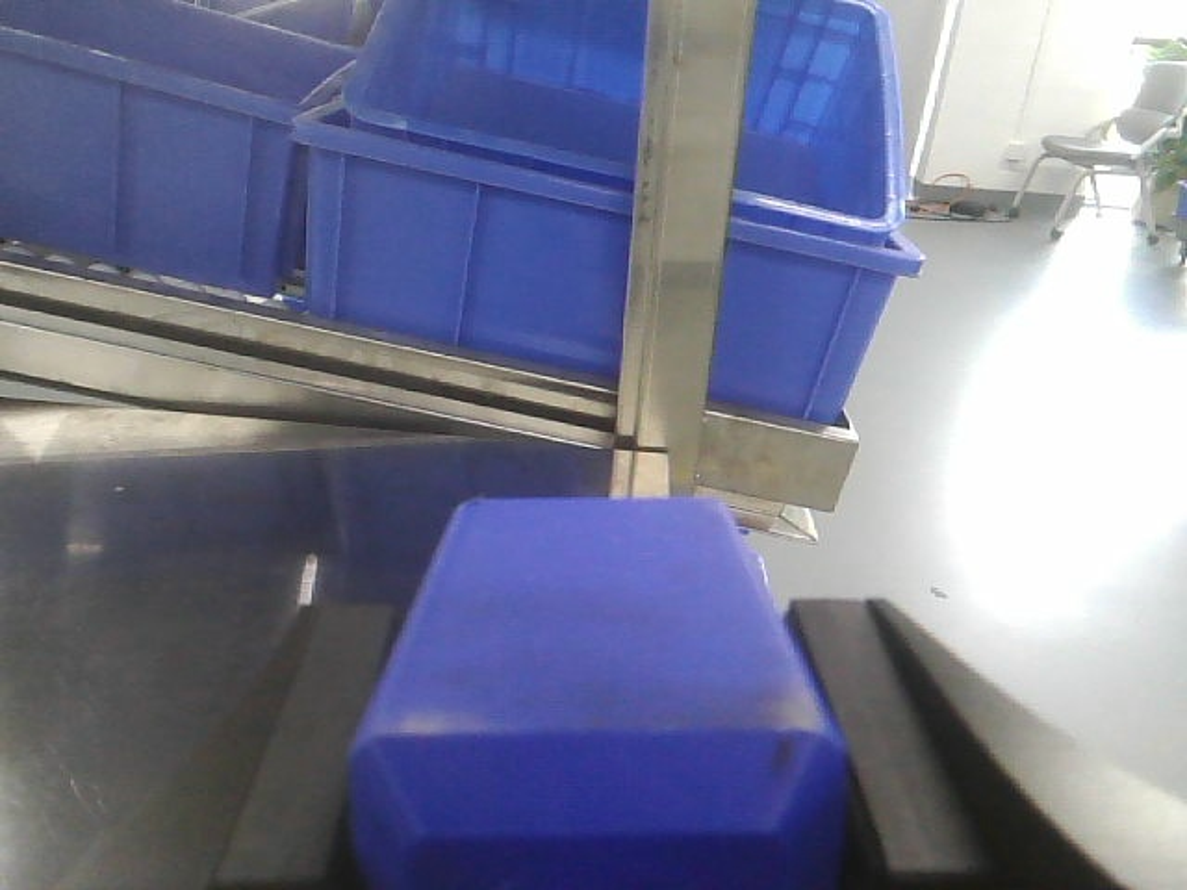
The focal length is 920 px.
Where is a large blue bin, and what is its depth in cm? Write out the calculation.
Location: (596, 718)
Endpoints: (375, 694), (820, 694)
Apparent size = 820 - 375 = 445 px
True size ≈ 4.0 cm
Depth = focal length · true size / apparent size = 920 · 4.0 / 445 = 8.3 cm
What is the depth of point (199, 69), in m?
0.880
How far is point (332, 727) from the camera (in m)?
0.088
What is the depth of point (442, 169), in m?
0.687
